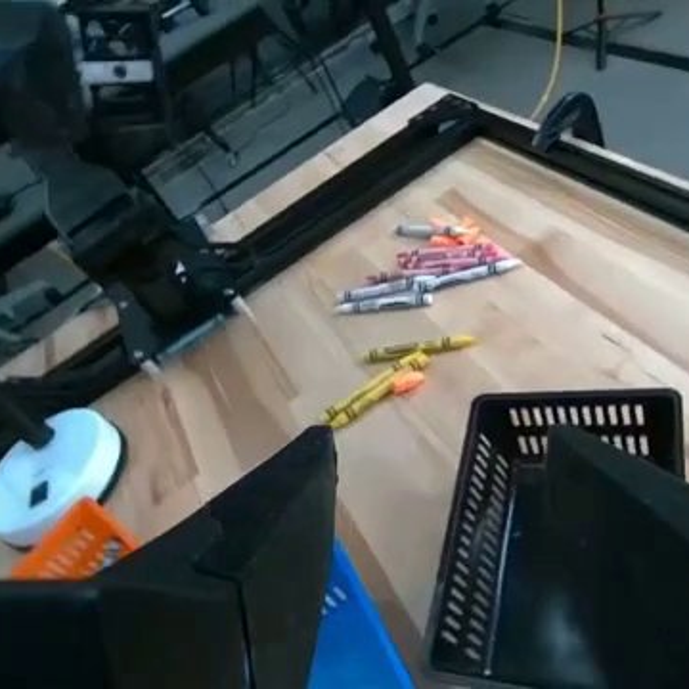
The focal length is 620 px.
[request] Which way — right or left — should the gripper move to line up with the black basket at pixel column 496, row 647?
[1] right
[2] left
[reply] [1] right
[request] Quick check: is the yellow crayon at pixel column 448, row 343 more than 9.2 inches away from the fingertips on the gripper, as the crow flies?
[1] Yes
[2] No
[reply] [1] Yes
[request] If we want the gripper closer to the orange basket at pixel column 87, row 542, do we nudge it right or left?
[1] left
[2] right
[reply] [1] left
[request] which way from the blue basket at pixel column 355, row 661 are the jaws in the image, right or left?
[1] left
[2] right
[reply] [2] right
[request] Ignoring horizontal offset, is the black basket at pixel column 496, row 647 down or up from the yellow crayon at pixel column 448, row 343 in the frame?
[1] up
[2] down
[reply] [2] down
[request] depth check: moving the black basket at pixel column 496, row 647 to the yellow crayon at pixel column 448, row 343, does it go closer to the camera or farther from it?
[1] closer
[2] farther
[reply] [2] farther
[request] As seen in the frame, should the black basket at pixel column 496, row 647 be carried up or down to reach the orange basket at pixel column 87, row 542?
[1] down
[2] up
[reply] [2] up
